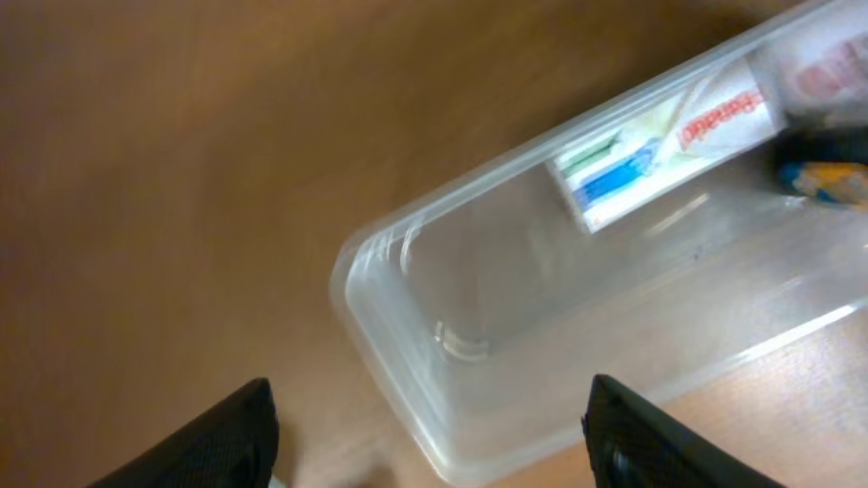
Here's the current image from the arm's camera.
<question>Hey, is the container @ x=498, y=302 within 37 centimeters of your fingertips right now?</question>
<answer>yep</answer>
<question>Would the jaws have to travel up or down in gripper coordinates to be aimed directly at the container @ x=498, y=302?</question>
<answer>down</answer>
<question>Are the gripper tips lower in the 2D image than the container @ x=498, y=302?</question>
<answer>yep</answer>
